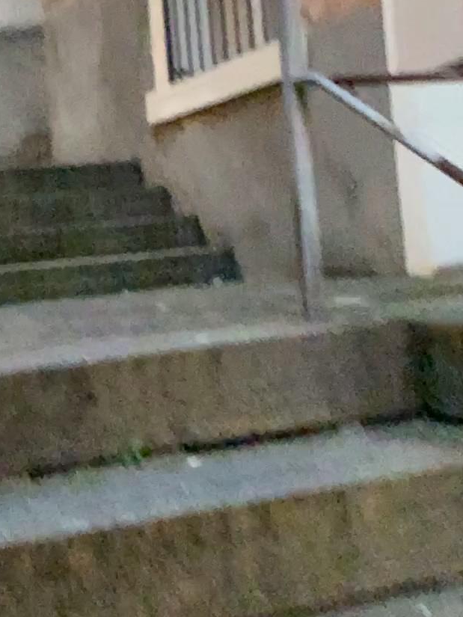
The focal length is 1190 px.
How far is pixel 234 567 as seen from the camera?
5.25 ft

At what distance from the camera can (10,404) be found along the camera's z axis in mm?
1774

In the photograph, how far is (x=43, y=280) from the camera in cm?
474

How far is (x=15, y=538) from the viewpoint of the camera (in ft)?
5.05

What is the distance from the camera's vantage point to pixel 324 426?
6.68ft

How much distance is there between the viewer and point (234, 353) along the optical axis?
1.96 meters

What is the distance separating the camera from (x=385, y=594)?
1.73 m

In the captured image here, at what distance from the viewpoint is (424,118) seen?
3827 millimetres

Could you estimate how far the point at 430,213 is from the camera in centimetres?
373
